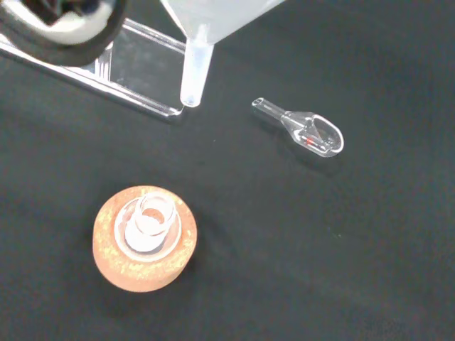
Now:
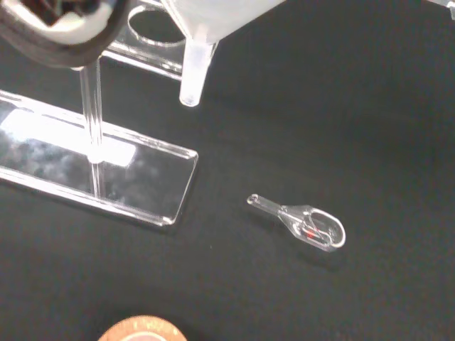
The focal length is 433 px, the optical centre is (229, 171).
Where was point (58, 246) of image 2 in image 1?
[65, 120]
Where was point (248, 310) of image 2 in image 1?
[247, 199]
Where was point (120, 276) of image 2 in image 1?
[126, 155]
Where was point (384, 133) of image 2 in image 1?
[387, 59]
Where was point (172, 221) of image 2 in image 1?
[178, 112]
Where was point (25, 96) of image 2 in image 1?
out of view
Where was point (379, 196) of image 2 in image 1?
[378, 115]
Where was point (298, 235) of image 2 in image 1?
[298, 140]
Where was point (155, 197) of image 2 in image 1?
[162, 89]
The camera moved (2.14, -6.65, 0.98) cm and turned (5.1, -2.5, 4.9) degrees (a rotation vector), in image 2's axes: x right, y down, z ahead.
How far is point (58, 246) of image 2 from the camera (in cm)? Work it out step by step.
Same point in image 1: (65, 120)
Lens distortion: small
With the camera's turn undone = (65, 120) rotated by (-5.1, 2.5, -4.9) degrees = (85, 172)
Disparity in y = 172 − 246 = -74 px
Pixels from centre = 172 − 171 = 1 px
Depth = (focal length × move down − pixels from centre × move ahead) ÷ disparity = (433 × (-6.65) − 1 × 0.98) ÷ (-74) = (-2879.45 − 0.98) ÷ (-74) = -2880.43 ÷ (-74) = 38.9 cm
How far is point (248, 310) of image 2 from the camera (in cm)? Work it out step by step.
Same point in image 1: (247, 199)
Lens distortion: small
With the camera's turn undone = (247, 199) rotated by (-5.1, 2.5, -4.9) degrees = (270, 236)
Disparity in y = 236 − 310 = -74 px
Pixels from centre = 236 − 171 = 65 px
Depth = (focal length × move down − pixels from centre × move ahead) ÷ disparity = (433 × (-6.65) − 65 × 0.98) ÷ (-74) = (-2879.45 − 63.7) ÷ (-74) = -2943.15 ÷ (-74) = 39.8 cm
